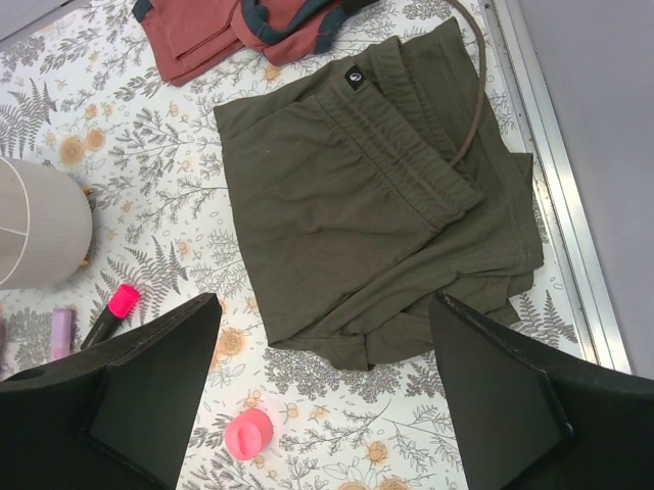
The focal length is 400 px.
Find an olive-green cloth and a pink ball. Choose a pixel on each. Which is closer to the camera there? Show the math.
Olive-green cloth: at (378, 204), depth ~ 35.7 cm
Pink ball: at (248, 433), depth ~ 39.4 cm
Depths: 35.7 < 39.4
Closer to the camera: olive-green cloth
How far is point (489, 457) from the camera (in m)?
0.09
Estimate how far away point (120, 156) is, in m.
0.49
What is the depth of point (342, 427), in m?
0.40
